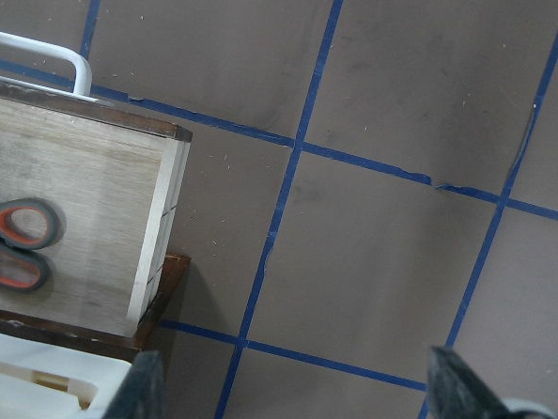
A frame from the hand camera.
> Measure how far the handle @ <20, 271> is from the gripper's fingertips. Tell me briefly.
Distance from the fingertips to the handle @ <20, 271>: 28.5 centimeters.
